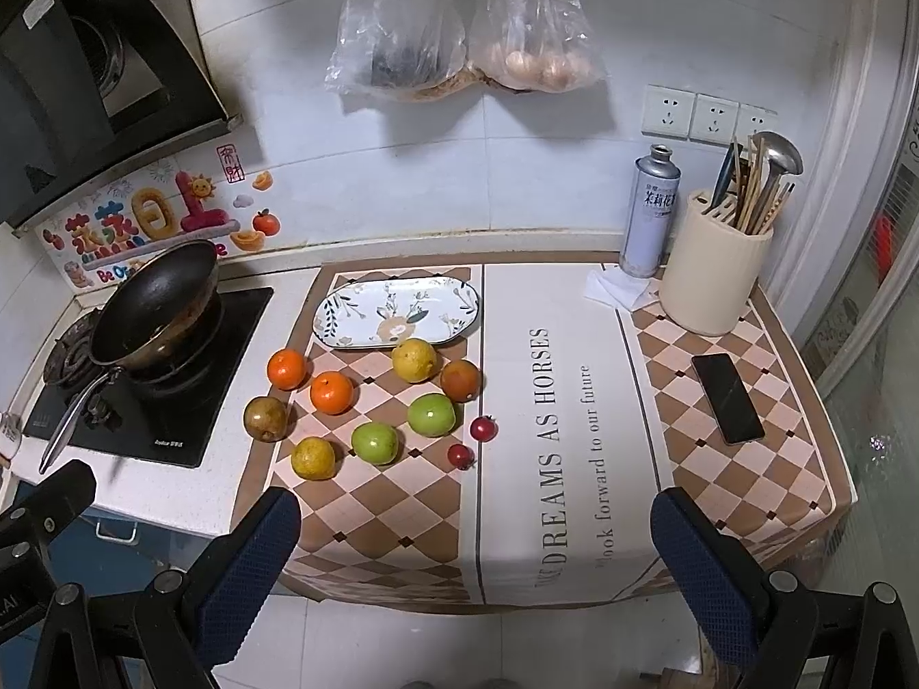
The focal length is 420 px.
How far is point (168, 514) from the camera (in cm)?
48.4
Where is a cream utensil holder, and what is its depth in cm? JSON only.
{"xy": [715, 264], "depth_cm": 53.4}
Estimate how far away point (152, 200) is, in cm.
66.0
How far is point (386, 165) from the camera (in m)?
0.665
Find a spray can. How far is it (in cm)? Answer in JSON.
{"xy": [658, 178], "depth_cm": 57.8}
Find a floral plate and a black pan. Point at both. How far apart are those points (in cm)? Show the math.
Floral plate: at (437, 307), depth ≈ 69.7 cm
Black pan: at (156, 307), depth ≈ 67.5 cm
Gap in the image plane ≈ 58.5 cm
Depth gap = 69.7 − 67.5 = 2.2 cm
Straight-line distance = √(gap in the image plane² + depth gap²) = √(58.5² + 2.2²) = 58.5 cm
